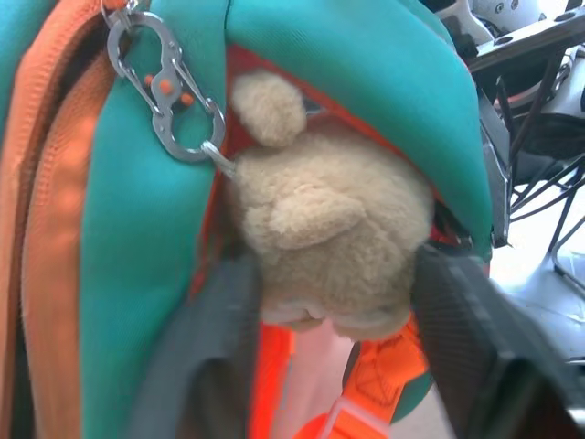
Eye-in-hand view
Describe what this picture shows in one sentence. A beige plush toy sits between two dark gripper fingers, against a teal and orange bag with a metal clip, with some dark equipment and cables in the background.
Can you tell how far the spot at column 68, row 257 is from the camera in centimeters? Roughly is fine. 8cm
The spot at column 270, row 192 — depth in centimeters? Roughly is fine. 8cm
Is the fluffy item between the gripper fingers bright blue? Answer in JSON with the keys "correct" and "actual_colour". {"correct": false, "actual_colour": "beige"}
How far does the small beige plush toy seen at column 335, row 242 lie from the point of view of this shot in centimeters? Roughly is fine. 8cm
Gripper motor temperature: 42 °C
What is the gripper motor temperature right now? The gripper motor temperature is 42 °C.
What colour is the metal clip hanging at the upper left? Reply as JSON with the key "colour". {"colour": "grey"}
